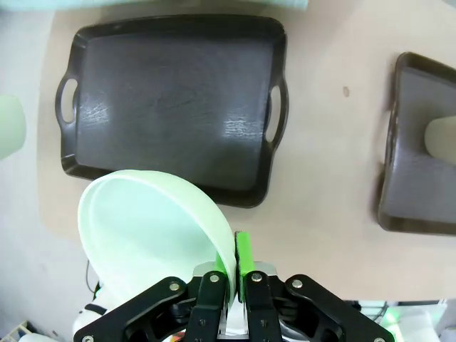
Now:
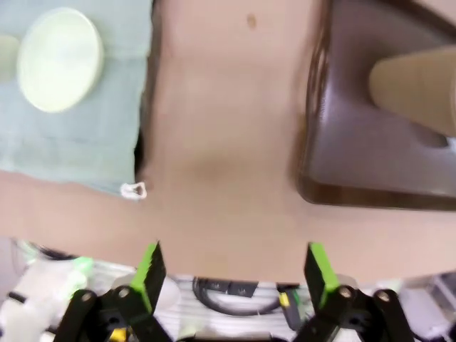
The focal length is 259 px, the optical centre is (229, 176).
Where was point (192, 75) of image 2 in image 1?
[303, 131]
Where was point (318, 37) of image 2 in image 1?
[391, 104]
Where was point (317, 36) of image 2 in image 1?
[390, 104]
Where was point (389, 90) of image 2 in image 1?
[440, 143]
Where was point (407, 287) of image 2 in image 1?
[445, 329]
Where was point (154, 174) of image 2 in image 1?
[266, 206]
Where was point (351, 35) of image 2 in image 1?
[413, 102]
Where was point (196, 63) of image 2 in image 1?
[307, 121]
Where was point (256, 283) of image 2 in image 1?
hidden
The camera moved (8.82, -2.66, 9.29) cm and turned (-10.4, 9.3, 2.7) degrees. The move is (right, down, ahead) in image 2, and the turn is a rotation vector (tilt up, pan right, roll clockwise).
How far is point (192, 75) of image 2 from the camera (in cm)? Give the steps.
Same point in image 1: (303, 131)
Lens distortion: too large to triangulate
Depth by eye ~ 27.5 cm
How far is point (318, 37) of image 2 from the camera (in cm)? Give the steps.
Same point in image 1: (391, 104)
Lens distortion: too large to triangulate
Depth by eye ~ 25.3 cm
